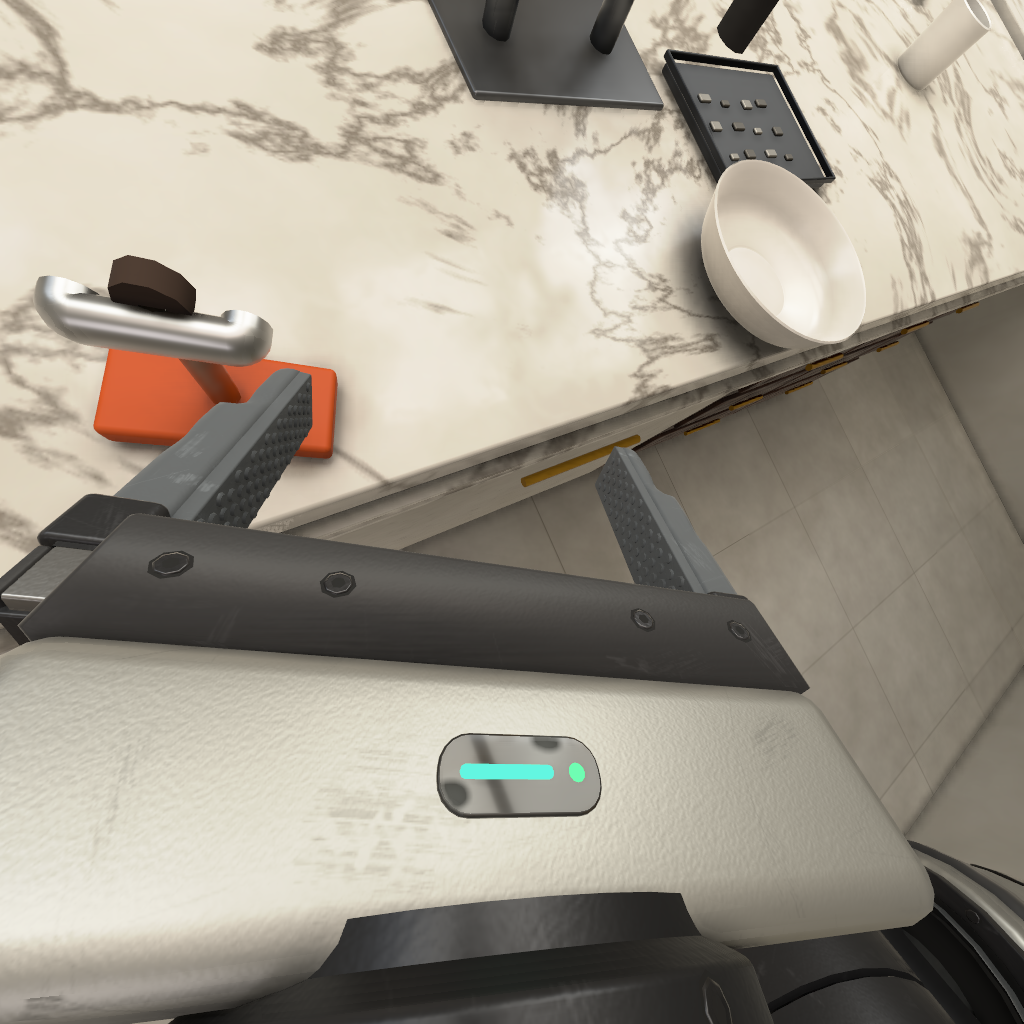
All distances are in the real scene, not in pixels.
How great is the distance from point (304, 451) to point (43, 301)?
120mm

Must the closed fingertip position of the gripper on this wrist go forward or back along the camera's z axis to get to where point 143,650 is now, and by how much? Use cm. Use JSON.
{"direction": "back", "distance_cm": 10.6}

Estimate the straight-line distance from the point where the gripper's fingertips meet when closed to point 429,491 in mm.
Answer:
189

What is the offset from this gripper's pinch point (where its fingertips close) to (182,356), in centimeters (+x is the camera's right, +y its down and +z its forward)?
(-12.5, -3.8, 1.9)

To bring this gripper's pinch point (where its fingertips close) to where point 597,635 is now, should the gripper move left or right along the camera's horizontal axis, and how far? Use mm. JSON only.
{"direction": "right", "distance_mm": 29}

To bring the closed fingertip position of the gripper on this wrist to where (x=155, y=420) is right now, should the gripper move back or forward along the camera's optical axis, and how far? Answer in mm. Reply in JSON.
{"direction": "forward", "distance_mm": 76}

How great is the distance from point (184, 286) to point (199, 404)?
0.096 m

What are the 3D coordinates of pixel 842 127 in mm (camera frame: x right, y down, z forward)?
(535, -622, 639)

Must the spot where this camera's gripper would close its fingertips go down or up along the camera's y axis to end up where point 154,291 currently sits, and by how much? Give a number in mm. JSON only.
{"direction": "up", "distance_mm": 56}

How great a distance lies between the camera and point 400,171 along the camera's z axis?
1.105ft

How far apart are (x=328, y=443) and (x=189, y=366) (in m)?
0.077

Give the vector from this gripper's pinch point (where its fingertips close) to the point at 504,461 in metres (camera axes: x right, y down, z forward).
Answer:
(0.008, -0.017, 0.210)

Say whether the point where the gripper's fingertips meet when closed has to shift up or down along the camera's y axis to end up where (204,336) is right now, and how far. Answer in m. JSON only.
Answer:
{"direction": "up", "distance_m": 0.044}

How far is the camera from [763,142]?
52.4 centimetres

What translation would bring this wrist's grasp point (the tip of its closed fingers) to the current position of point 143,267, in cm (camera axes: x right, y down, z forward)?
(-12.4, -6.4, 0.0)

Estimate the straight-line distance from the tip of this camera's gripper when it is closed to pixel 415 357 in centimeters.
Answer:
19.2

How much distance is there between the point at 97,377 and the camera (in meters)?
0.235

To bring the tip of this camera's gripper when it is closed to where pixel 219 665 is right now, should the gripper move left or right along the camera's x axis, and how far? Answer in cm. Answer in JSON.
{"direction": "left", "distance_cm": 1.7}

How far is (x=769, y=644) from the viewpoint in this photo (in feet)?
0.243

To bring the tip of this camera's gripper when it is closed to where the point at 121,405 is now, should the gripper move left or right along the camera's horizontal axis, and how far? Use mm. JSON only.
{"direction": "left", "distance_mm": 204}
